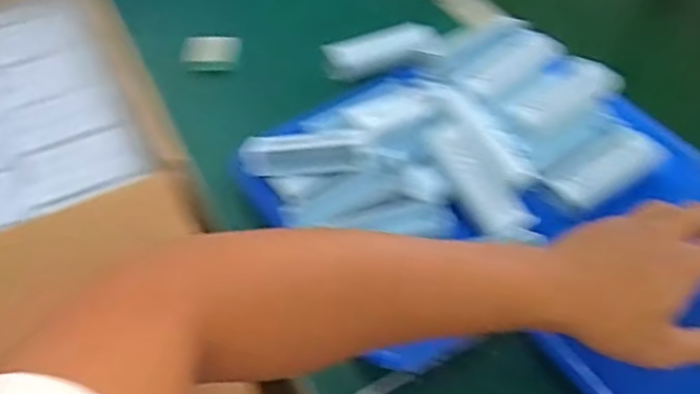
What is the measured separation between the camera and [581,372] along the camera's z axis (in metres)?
0.479

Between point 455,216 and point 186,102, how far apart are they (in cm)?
49.5

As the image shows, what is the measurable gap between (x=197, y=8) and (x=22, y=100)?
35.4cm

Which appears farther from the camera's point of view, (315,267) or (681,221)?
(681,221)

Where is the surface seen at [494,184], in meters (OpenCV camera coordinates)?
(0.114, -0.010, 0.546)

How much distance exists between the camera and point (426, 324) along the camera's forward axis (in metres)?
0.376

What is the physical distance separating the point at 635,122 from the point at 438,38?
198 mm

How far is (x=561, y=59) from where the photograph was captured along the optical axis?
2.096ft

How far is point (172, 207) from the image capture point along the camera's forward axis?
1.600 ft

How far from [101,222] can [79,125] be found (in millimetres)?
152

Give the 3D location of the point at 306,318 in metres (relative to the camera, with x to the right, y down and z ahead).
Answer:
(-0.022, 0.062, 0.346)

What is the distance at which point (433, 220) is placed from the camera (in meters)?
0.549

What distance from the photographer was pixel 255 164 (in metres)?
0.575

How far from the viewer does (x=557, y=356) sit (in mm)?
490

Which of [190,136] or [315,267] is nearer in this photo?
[315,267]

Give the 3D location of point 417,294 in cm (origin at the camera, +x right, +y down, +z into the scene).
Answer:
(3.6, 5.2, 36.9)

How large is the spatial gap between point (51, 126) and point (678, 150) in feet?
1.806

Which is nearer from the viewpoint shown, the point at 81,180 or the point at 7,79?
the point at 81,180

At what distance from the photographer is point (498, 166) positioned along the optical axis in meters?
0.547

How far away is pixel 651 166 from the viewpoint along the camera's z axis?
593 mm

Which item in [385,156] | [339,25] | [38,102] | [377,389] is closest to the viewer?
[377,389]

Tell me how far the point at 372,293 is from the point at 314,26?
59.5 cm

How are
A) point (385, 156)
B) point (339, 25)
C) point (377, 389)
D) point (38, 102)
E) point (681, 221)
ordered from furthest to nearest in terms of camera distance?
point (339, 25) → point (38, 102) → point (385, 156) → point (377, 389) → point (681, 221)
